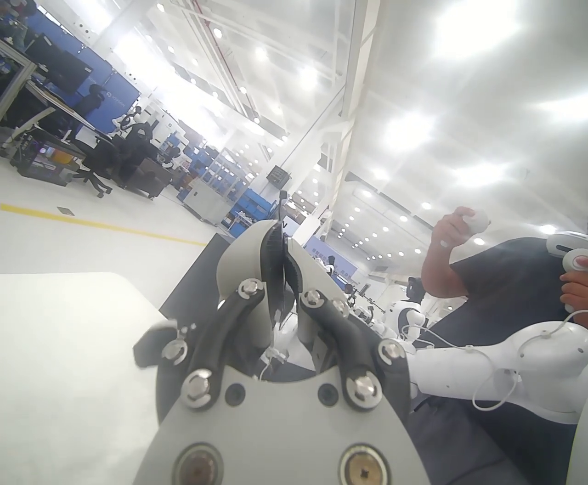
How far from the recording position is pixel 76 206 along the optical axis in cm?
220.0

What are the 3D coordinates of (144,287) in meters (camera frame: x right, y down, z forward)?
(-1.256, 0.394, 1.909)

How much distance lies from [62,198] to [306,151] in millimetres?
4535

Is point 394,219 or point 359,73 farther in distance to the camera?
point 394,219

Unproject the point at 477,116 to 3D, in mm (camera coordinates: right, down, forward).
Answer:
(2932, -1932, 3148)

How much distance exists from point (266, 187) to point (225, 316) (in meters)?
5.827

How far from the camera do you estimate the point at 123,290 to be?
623mm

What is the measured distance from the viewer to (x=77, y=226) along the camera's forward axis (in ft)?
6.366

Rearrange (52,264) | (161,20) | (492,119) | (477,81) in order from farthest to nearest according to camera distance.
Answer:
(161,20)
(492,119)
(477,81)
(52,264)

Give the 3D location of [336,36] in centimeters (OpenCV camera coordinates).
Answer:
(80.6, -328.3, 330.4)

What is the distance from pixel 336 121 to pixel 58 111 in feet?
15.180

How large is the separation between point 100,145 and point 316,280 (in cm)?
400.4

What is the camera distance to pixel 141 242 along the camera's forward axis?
2568 millimetres

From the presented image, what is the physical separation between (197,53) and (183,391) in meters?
7.757

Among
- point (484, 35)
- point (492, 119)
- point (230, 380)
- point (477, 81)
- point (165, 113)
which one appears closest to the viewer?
point (230, 380)

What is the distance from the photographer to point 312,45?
147.33 inches

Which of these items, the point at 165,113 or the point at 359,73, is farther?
the point at 165,113

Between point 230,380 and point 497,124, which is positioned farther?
point 497,124

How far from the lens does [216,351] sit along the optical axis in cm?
6.9

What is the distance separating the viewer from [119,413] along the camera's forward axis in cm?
34.7

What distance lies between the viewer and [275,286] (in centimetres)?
11.8

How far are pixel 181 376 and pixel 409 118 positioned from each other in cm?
501.2

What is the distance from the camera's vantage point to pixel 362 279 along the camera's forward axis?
6556 millimetres
